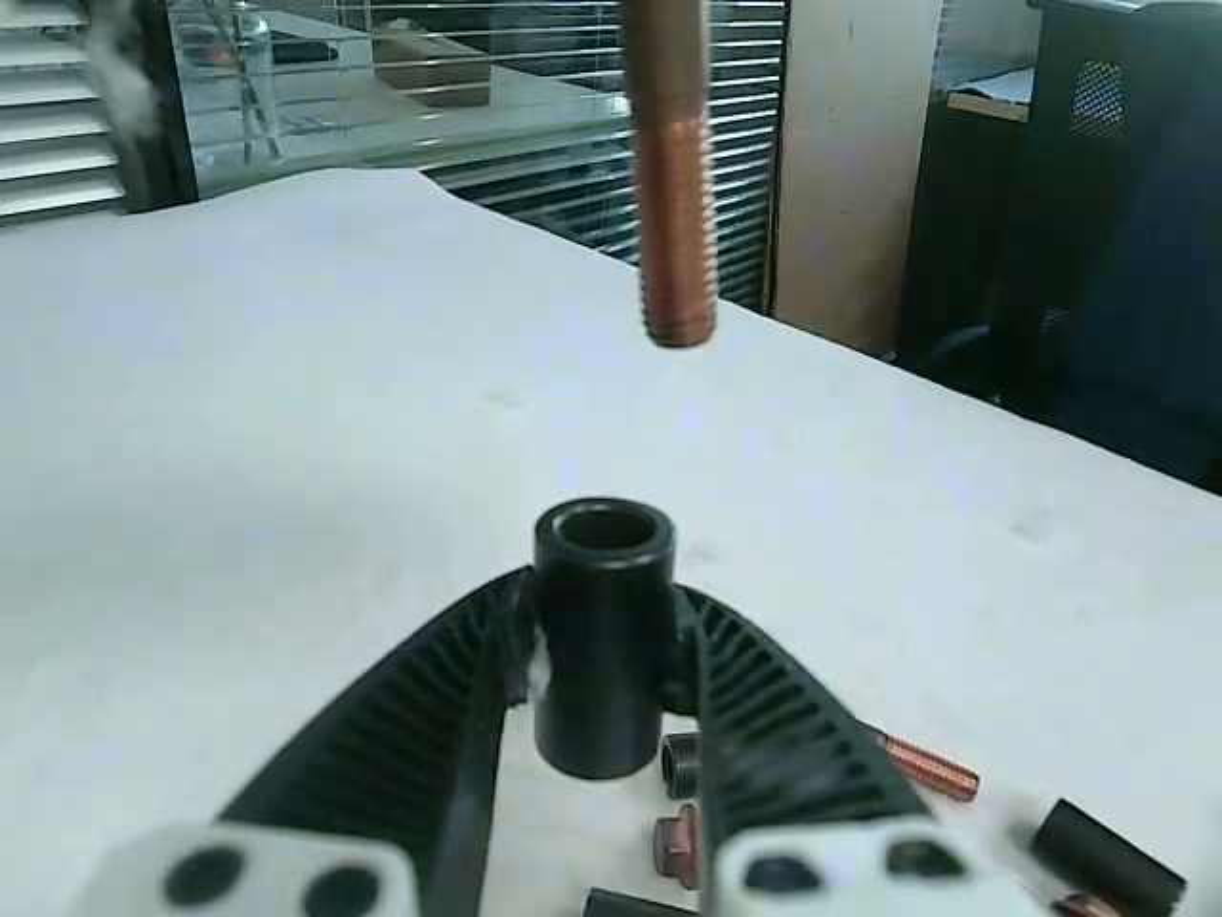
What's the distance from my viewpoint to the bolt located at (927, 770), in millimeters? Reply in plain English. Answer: The distance from the camera to the bolt located at (927, 770) is 250 millimeters.
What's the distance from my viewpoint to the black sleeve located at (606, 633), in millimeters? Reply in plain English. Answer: The distance from the camera to the black sleeve located at (606, 633) is 121 millimeters.
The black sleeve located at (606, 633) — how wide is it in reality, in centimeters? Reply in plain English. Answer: Measured across, the black sleeve located at (606, 633) comes to 1.9 centimeters.
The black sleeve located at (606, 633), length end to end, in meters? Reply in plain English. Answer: In real life, the black sleeve located at (606, 633) is about 0.042 meters long.
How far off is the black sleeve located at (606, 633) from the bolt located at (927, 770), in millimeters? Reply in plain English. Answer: Going straight from the bolt located at (927, 770) to the black sleeve located at (606, 633) covers 171 millimeters.
